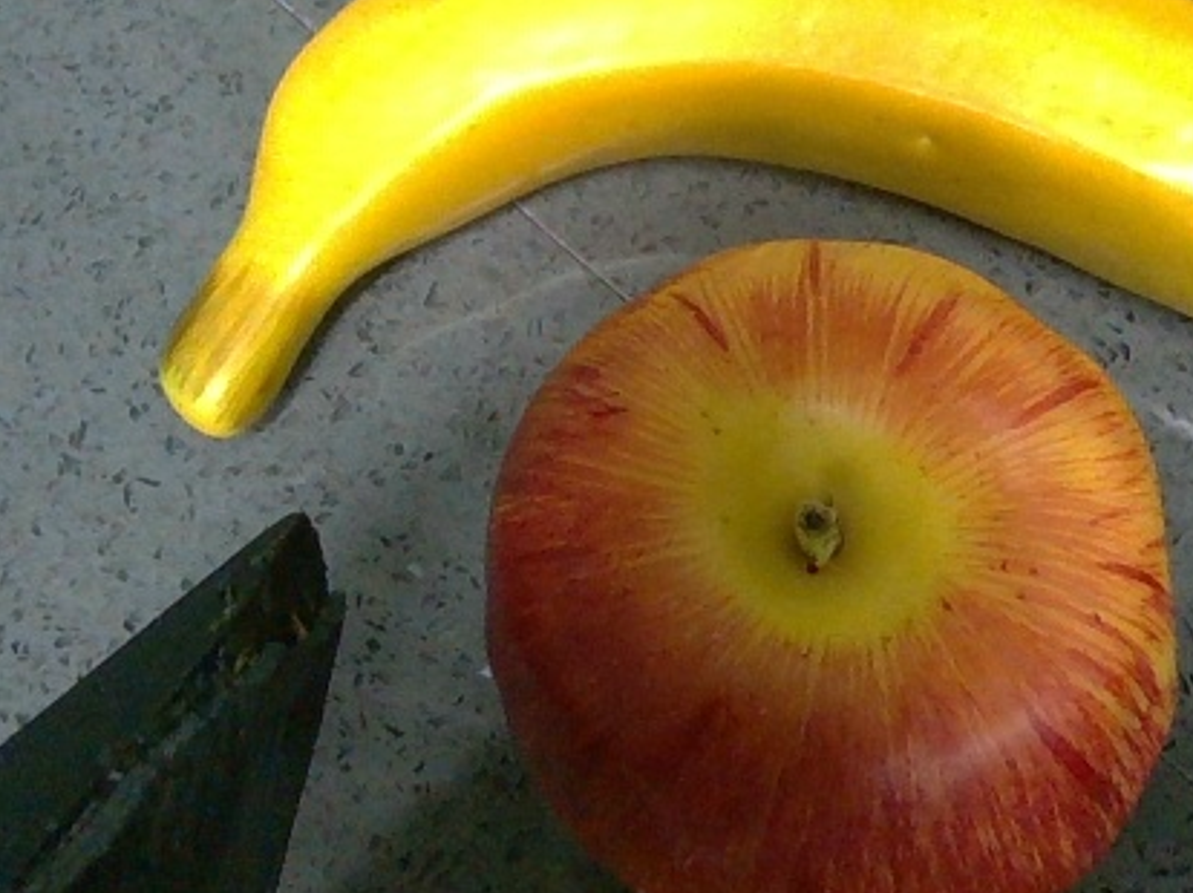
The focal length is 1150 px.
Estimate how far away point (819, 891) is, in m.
0.088
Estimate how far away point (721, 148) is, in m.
0.173
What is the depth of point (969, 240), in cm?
18.1
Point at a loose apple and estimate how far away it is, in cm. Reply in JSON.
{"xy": [825, 594], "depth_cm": 9.8}
